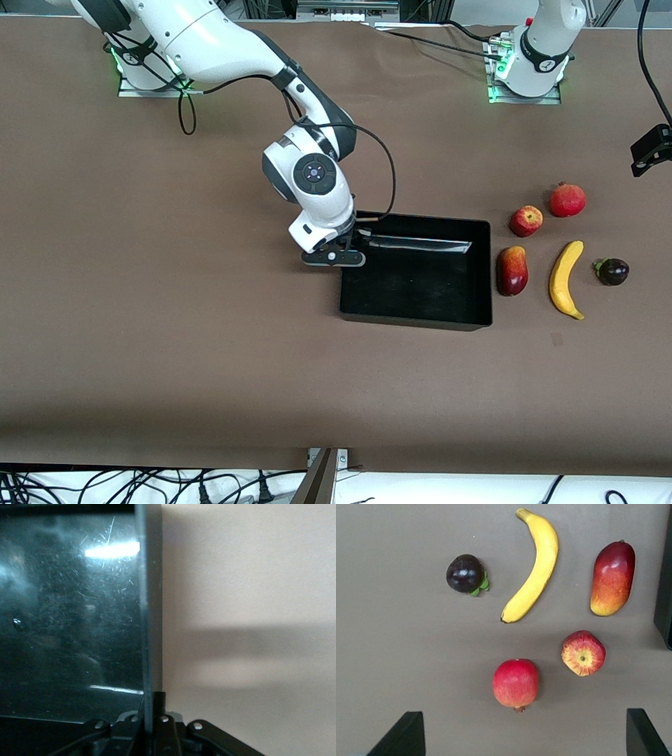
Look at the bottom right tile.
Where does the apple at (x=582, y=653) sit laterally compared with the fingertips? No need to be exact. I'd say 6 cm to the right.
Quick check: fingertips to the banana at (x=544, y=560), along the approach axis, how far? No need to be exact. 39 cm ahead.
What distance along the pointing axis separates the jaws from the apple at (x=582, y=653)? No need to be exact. 36 cm or so.
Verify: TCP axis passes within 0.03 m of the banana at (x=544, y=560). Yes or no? No
